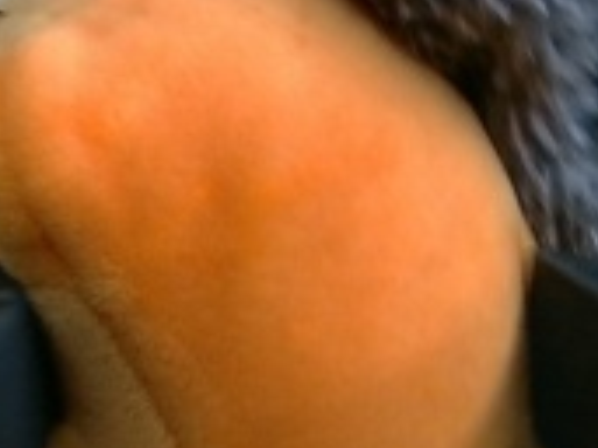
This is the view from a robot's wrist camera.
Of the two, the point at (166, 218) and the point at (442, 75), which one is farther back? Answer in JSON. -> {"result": "point at (442, 75)"}
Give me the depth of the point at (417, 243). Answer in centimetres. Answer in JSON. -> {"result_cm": 8.2}
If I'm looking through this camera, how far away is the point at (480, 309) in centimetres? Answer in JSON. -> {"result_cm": 8.6}
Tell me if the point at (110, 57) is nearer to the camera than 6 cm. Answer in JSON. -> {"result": false}
